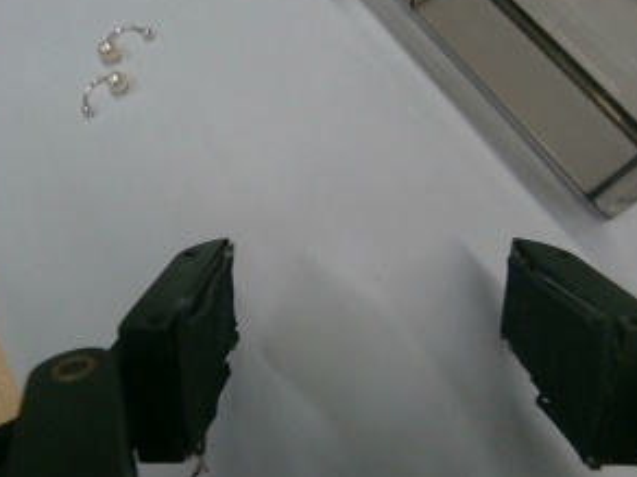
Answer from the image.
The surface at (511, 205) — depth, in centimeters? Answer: 12.0 cm
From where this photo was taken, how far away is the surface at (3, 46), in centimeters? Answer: 15.1 cm
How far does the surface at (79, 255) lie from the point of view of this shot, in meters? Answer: 0.129 m
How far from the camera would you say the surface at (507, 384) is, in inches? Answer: 4.3 in
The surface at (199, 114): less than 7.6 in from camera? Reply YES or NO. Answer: YES
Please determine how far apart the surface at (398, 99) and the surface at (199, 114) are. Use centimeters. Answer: 5.6 cm
